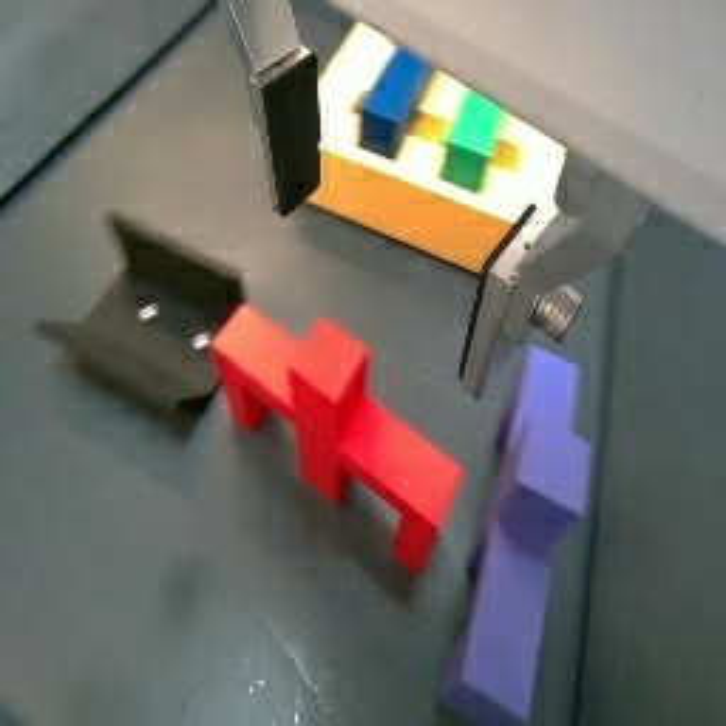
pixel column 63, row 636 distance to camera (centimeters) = 25.7
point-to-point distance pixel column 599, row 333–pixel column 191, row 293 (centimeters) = 33.9
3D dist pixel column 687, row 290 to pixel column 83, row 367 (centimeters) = 46.0
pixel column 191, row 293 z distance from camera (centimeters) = 35.4
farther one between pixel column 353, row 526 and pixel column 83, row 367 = pixel column 83, row 367
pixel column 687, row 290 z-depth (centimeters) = 32.9
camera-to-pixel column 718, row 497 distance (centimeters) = 24.8
